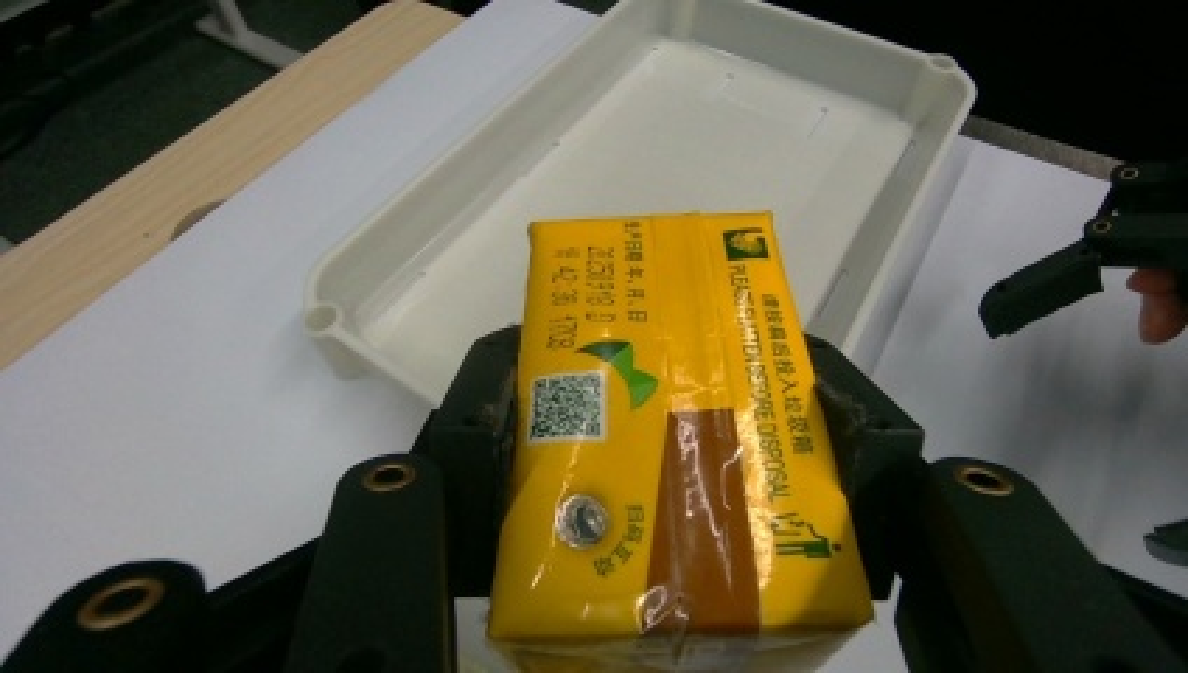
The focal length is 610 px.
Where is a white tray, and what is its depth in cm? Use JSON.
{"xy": [715, 105], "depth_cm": 37.3}
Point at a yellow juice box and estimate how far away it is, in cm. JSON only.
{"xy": [679, 545], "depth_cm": 6.8}
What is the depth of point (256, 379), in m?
0.267
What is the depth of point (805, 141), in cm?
35.5
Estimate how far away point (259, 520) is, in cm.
23.4
